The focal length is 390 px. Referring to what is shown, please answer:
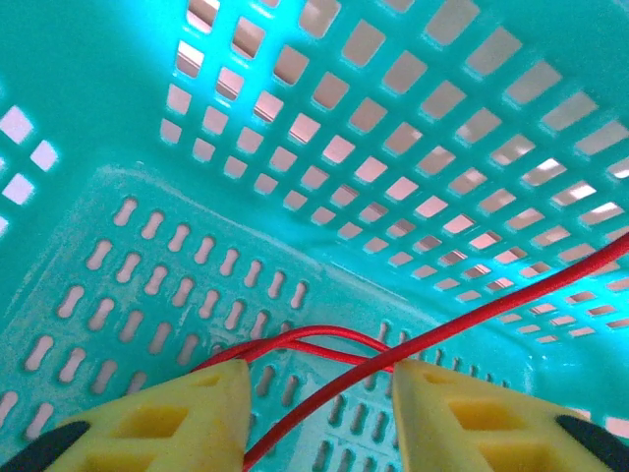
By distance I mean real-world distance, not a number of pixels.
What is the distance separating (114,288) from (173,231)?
0.02 meters

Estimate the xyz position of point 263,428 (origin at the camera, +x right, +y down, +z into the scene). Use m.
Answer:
(-0.016, 0.060, 0.119)

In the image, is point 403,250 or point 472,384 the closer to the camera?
point 472,384

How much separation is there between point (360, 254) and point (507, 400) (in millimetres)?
73

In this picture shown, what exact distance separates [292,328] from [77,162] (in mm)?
81

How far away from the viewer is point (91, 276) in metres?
0.11

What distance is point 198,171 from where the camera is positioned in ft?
0.39

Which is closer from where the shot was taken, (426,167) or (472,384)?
(472,384)

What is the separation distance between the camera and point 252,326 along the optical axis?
4.88 inches

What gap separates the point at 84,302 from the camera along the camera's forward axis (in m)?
0.11

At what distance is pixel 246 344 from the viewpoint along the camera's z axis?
122 millimetres

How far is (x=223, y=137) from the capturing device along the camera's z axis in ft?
0.36

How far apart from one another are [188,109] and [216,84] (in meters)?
0.01

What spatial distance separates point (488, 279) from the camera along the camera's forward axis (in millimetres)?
131

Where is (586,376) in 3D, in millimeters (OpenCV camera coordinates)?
(107, 55, 151)

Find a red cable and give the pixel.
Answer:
(511,296)

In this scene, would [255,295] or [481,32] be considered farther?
[255,295]

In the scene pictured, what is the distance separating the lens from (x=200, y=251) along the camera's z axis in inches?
4.83
